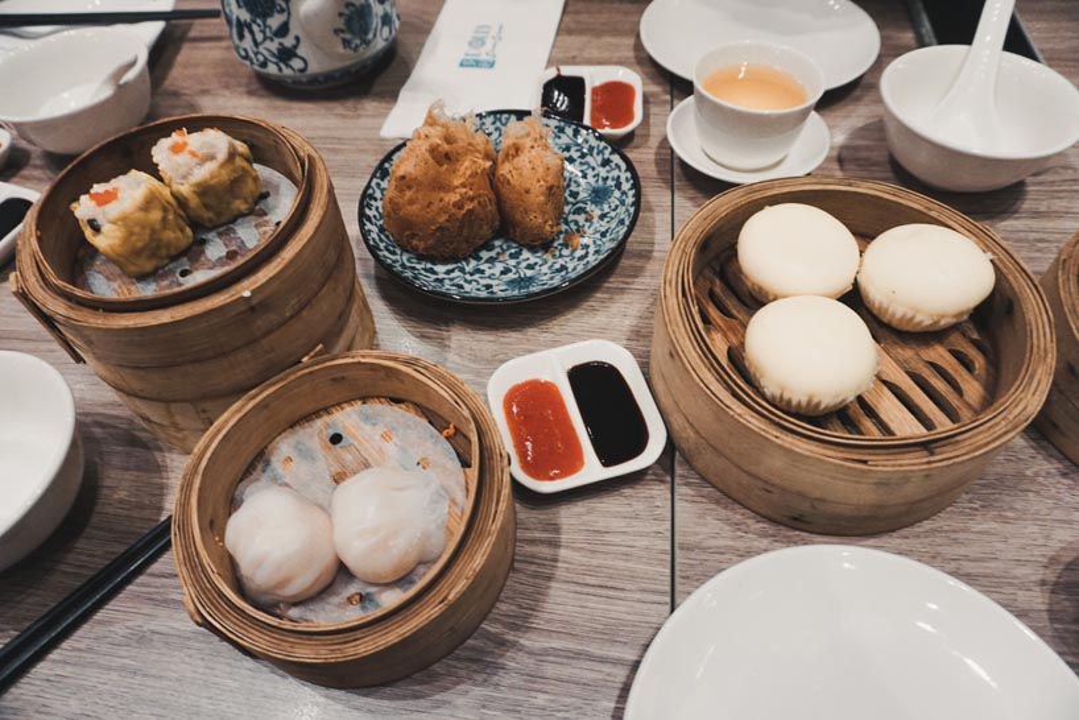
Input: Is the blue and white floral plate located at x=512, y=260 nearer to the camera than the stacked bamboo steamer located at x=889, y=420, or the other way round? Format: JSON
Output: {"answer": "stacked bamboo steamer"}
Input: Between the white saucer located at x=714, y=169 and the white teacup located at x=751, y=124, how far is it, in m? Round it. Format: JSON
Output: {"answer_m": 0.05}
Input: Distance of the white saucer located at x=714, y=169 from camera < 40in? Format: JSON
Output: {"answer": true}
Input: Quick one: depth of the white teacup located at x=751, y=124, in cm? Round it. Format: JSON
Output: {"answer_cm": 51}
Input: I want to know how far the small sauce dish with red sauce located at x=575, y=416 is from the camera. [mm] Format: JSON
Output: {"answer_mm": 441}
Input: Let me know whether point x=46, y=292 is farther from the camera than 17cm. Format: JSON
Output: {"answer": true}
